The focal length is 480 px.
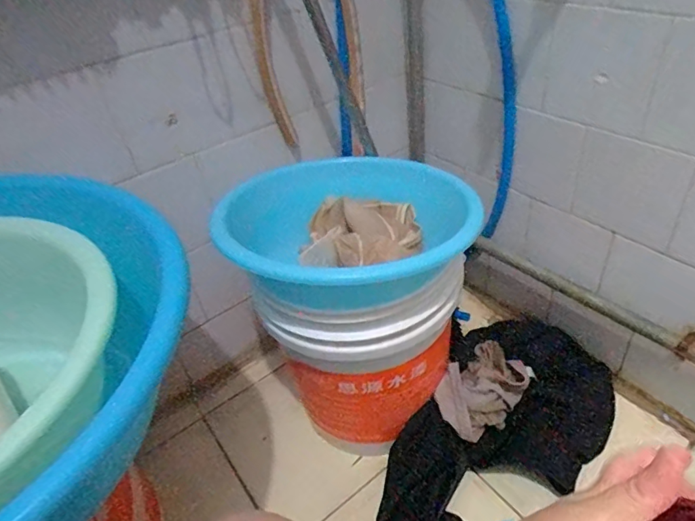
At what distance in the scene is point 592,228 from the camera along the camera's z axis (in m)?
0.73

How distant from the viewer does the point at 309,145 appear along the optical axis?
0.84m

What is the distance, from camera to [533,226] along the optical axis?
0.81 meters

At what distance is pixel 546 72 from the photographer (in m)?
0.66

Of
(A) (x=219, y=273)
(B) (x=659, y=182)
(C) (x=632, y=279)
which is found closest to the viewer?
(B) (x=659, y=182)

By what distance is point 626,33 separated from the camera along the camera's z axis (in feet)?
1.82

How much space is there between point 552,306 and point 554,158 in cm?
29.0

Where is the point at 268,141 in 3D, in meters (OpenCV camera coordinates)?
(-0.127, -0.193, 0.784)

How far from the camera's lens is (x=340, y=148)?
2.860ft

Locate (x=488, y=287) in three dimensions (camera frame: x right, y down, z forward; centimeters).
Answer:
(28.4, 5.4, 94.3)

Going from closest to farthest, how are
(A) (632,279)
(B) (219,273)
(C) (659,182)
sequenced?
(C) (659,182), (A) (632,279), (B) (219,273)

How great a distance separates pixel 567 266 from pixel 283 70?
0.56m

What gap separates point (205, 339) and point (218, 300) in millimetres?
82

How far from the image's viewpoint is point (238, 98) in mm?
705

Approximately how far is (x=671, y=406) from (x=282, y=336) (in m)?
0.64

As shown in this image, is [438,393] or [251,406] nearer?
[438,393]

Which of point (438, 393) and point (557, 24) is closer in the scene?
point (557, 24)

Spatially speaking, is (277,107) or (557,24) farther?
(277,107)

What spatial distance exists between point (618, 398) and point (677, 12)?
60.0 centimetres

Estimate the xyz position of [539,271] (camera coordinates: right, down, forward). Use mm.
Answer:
(348, 19, 840)

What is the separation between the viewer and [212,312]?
34.03 inches

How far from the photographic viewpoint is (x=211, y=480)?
34.05 inches

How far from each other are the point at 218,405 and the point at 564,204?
0.71 m
